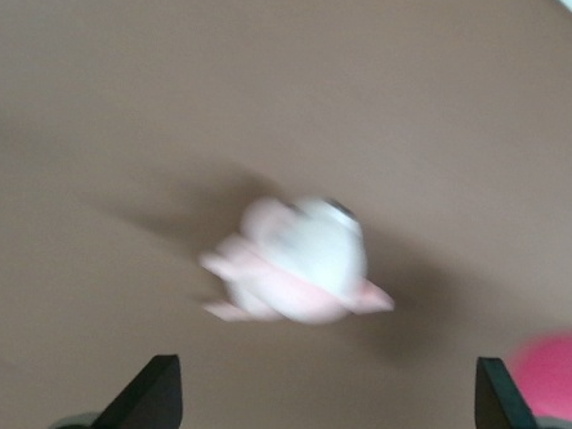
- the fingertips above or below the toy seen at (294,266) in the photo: below
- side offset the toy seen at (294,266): 1.7 inches to the left
